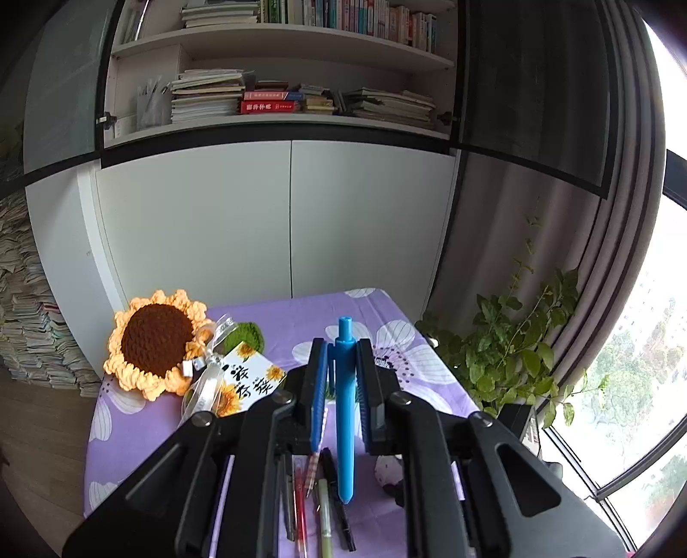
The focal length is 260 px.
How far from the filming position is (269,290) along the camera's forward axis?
74.3 centimetres

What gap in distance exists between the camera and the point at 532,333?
1.804 ft

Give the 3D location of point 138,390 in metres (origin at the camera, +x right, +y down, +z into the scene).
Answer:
(-0.320, 0.171, 0.288)

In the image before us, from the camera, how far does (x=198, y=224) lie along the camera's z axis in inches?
22.37

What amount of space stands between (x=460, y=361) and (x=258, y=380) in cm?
50.6

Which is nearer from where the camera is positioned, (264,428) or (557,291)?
(264,428)

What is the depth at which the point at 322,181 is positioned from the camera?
2.083 feet

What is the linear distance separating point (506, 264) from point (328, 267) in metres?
0.552

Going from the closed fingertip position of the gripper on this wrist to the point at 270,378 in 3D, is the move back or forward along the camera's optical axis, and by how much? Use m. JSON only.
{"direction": "forward", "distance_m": 0.199}

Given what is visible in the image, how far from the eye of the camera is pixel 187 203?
0.531 metres

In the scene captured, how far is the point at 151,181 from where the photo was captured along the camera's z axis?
0.465 metres

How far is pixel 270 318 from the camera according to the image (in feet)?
1.568

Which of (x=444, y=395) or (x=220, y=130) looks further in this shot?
(x=220, y=130)

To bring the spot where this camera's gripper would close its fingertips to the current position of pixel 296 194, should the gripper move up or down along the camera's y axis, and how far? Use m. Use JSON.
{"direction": "up", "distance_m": 0.250}

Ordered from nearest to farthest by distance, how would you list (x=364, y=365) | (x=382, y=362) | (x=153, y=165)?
(x=364, y=365), (x=382, y=362), (x=153, y=165)

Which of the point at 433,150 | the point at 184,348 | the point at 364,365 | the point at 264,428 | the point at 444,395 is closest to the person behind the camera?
the point at 264,428

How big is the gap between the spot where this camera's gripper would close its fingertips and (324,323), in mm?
353

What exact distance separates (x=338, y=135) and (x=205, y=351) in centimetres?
57.4

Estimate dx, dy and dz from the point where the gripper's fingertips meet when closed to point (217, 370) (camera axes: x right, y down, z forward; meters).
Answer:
(-0.163, 0.081, 0.167)

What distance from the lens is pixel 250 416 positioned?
0.216ft

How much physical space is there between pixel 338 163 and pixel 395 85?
556mm

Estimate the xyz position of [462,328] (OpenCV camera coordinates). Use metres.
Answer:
(0.445, 0.181, 0.920)

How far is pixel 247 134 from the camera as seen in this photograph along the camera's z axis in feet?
1.709

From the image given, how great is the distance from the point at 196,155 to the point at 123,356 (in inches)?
17.63

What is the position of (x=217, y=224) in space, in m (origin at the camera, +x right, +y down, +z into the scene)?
(-0.315, -0.139, 0.588)

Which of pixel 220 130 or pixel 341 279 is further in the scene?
pixel 341 279

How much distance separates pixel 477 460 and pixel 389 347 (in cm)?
39.8
